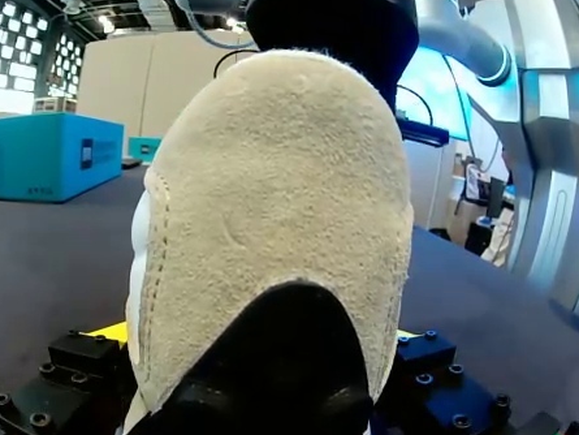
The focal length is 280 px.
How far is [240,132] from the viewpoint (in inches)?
2.04

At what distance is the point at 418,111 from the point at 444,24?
4.942 ft

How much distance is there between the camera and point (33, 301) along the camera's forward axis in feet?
0.366

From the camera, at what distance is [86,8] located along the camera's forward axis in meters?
2.953

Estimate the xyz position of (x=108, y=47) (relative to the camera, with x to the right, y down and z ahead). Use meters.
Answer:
(-1.665, -1.651, 1.832)

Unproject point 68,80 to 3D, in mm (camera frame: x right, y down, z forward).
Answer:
(-4401, -2866, 3729)

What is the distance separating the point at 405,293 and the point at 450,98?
75.74 inches

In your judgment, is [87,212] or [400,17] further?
[87,212]

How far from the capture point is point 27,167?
274mm

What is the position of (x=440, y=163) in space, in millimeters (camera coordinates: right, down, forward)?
(1548, -534, 2464)

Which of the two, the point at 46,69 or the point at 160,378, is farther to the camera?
the point at 46,69

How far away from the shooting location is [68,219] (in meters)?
0.259

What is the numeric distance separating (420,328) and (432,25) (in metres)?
0.495

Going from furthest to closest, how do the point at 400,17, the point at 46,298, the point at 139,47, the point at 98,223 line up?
the point at 139,47 > the point at 98,223 > the point at 46,298 > the point at 400,17

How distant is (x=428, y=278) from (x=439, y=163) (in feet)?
8.705

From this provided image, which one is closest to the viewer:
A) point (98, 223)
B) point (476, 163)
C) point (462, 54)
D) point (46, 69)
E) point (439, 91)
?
point (98, 223)

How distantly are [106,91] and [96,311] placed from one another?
2699 mm

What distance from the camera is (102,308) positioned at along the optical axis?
13.5 centimetres

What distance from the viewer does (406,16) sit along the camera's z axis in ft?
0.239

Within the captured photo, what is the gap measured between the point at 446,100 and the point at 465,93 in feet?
0.914

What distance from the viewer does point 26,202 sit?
0.280 metres

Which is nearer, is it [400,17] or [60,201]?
[400,17]

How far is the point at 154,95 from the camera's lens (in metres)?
2.023
